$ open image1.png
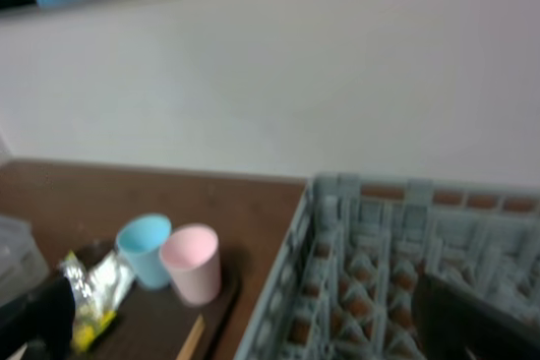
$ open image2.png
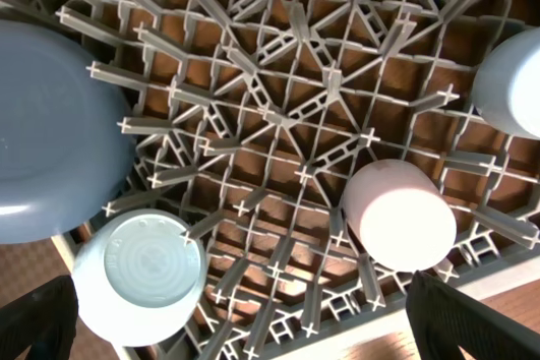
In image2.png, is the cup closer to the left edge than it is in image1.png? No.
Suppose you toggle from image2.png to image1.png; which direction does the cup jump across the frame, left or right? Left.
